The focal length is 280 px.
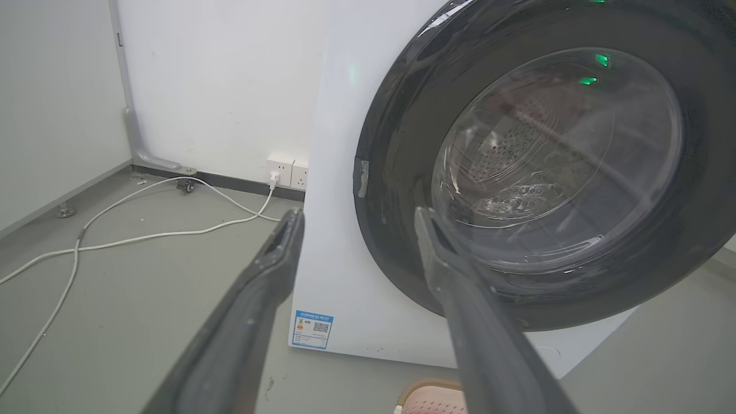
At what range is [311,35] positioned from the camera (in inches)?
32.96

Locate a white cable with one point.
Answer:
(144, 236)

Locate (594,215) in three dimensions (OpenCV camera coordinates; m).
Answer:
(0.337, 0.026, 0.411)

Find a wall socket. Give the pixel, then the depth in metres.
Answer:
[288, 170], 1.067 metres

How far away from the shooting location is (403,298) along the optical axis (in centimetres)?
48.3

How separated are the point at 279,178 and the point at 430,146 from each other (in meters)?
0.864

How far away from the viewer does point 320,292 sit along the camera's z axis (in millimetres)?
480

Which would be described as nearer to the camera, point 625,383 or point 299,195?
point 625,383

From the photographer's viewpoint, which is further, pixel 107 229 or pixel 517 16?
pixel 107 229

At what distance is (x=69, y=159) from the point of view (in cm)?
75.5

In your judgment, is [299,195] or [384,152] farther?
[299,195]

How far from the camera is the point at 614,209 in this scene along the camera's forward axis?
39.4cm

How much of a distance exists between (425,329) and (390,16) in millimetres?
505

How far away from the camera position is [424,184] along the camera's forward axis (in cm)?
35.3

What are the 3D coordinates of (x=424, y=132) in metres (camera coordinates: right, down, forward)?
(0.063, -0.073, 0.314)

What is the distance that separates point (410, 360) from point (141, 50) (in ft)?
3.863

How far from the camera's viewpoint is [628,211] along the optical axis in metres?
0.383

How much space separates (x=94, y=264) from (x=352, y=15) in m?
0.882

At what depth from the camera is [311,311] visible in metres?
0.507
